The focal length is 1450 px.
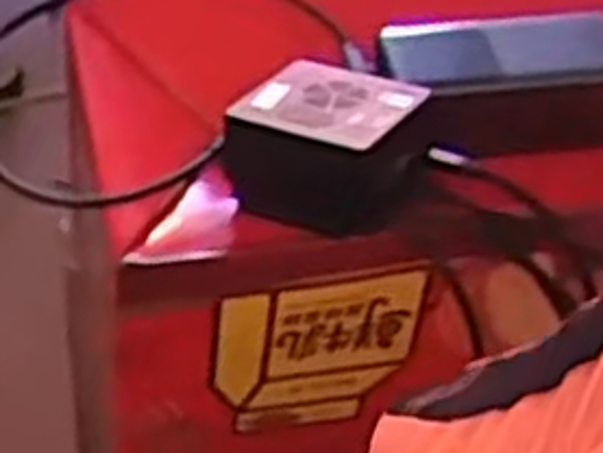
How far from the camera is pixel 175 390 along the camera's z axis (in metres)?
0.730

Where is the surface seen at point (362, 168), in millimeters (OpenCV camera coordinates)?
(28, -27, 689)

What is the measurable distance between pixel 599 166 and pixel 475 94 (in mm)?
89

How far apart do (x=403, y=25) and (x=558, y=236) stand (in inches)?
5.08

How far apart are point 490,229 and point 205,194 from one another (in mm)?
172

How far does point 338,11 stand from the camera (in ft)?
2.582

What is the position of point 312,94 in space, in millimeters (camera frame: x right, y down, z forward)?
(5, -60, 679)

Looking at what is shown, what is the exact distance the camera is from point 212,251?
2.157ft

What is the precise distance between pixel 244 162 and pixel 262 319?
7.5 cm

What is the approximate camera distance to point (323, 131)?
0.660 meters

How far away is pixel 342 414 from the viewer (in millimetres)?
771

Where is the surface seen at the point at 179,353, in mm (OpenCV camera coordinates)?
(-59, 62, 705)

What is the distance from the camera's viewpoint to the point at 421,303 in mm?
716

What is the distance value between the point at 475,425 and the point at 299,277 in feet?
1.043

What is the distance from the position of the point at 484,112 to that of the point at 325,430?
0.194 metres

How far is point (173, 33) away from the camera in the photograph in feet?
2.488

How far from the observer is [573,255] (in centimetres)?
69.3

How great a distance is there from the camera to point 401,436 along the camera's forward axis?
1.282 feet
